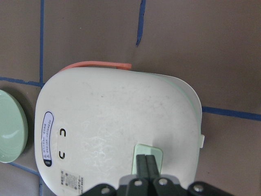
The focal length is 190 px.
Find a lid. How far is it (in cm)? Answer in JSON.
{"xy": [106, 123], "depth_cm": 17.9}
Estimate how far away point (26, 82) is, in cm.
48.0
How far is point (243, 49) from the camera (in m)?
0.29
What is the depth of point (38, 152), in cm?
22.0
